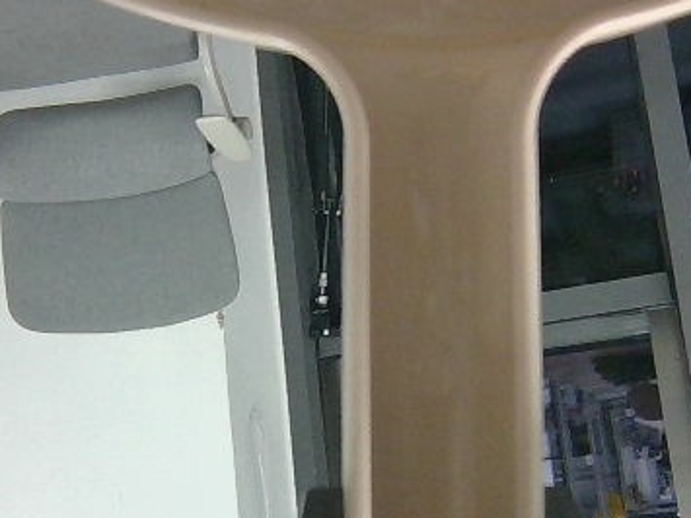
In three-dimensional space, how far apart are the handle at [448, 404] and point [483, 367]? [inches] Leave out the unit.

0.3

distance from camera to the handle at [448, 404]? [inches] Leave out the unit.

5.1

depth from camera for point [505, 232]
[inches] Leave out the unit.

5.2

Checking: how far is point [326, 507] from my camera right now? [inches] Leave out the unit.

5.4

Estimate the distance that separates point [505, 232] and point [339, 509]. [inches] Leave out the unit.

1.9

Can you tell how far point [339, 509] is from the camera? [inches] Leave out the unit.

5.4

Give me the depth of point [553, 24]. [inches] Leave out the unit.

5.7

